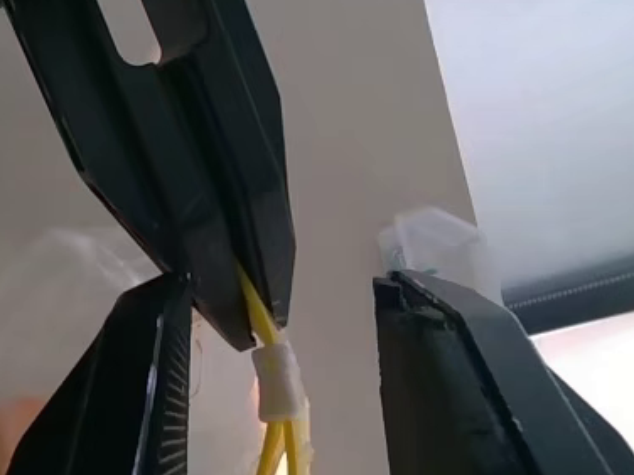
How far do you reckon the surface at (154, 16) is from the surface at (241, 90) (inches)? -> 0.8 in
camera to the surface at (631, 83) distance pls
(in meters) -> 0.914 m
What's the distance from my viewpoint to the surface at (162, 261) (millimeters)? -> 99 mm
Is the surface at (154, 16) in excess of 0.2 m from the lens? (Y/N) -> N
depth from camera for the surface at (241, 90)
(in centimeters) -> 9.9 cm
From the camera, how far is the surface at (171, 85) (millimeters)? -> 98 mm
